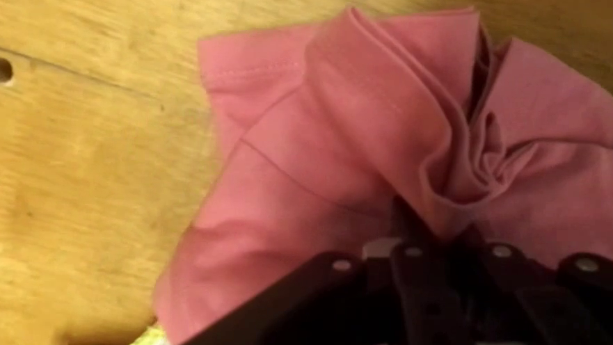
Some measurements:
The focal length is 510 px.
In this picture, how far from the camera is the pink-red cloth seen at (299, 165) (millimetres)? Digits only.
178

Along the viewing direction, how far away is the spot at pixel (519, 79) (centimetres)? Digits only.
16.8

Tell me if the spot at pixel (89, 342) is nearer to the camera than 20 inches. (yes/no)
Yes

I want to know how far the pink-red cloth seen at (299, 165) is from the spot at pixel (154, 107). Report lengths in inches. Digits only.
2.5

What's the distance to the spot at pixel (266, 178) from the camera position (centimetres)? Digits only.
18.0

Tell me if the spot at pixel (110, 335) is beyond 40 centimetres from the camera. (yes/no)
No

